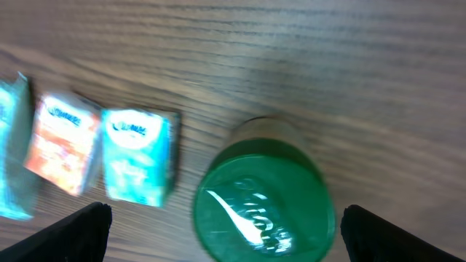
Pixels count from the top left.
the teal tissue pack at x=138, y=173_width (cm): 5.2
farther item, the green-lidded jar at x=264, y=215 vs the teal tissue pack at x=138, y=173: teal tissue pack
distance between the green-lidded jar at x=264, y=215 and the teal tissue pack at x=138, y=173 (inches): 4.4
